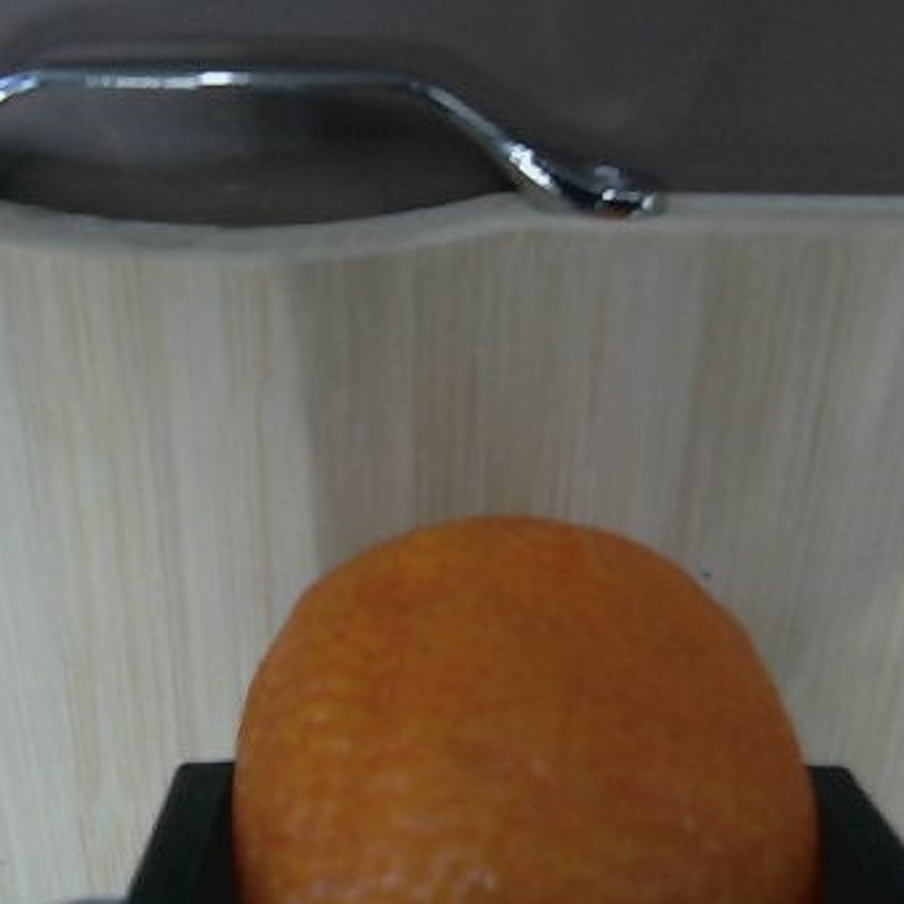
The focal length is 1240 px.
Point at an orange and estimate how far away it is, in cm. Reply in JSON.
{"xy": [526, 798], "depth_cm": 12.4}
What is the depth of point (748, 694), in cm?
14.4
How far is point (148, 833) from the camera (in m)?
0.216
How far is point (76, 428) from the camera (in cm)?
18.2
